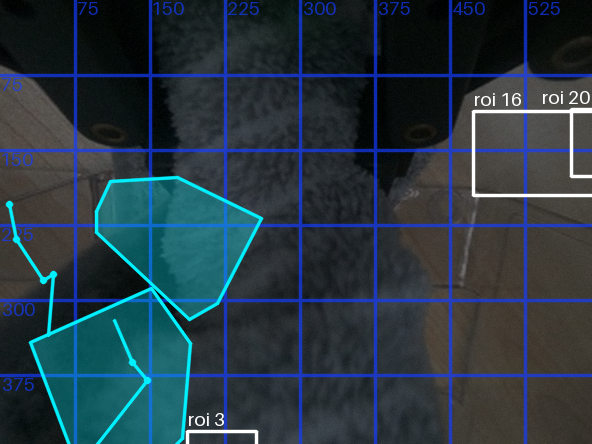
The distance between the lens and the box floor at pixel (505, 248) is seven inches.
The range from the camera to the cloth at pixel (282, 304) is three inches.
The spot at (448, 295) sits seven inches from the camera.
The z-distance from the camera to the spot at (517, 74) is six inches.
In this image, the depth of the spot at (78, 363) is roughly three inches.
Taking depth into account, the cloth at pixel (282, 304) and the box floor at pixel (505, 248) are six inches apart.
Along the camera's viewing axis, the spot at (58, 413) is three inches out.
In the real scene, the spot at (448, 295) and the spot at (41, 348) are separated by six inches, point to point.
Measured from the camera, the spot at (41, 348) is three inches away.
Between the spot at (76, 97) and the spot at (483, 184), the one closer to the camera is the spot at (76, 97).
